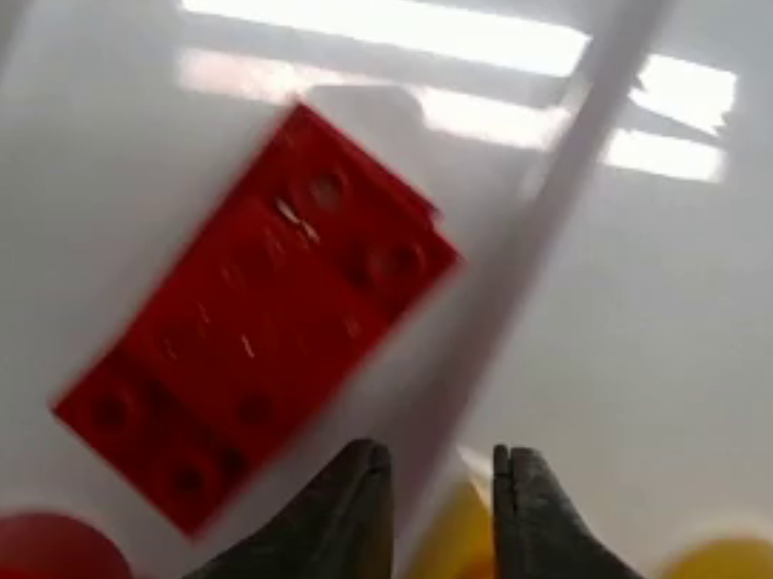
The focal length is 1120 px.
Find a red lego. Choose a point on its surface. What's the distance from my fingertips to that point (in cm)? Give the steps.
Where the fingertips would meet: at (440, 470), depth ≈ 14.9 cm
Red lego: at (320, 246), depth ≈ 17.3 cm
Forward = object depth − fingertip depth = 17.3 − 14.9 = 2.4 cm
Right of the fingertips ≈ -1.9 cm
Down from the fingertips ≈ -3.2 cm
Straight-line distance = √(forward² + right² + down²) = √(2.4² + (-1.9)² + (-3.2)²) = 4.4 cm
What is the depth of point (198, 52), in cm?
20.6
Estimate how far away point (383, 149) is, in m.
0.214
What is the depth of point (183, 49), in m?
0.206
